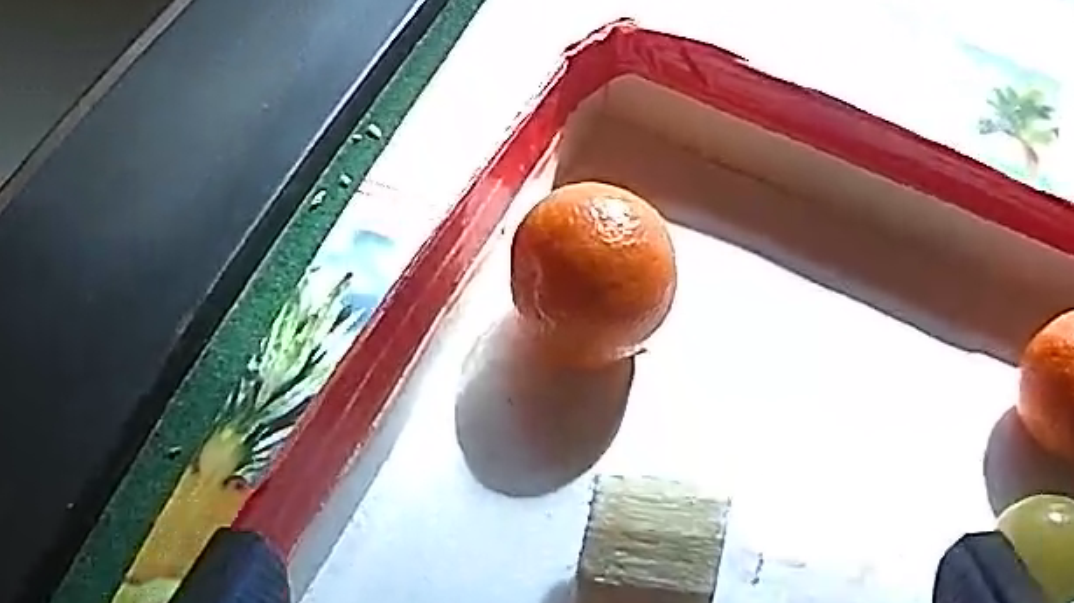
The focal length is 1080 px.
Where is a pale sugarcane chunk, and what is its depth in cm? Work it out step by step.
Position in the image: (646, 563)
Edges: (583, 545), (715, 573)
Span in the image = √((715 - 583)² + (573 - 545)²) = 135 px
Actual span ≈ 2.3 cm
Distance from the camera = focal length · actual span / span in the image = 1080 · 2.3 / 135 = 18.4 cm
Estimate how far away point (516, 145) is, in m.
0.235
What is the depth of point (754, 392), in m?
0.233
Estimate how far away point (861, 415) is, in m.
0.234
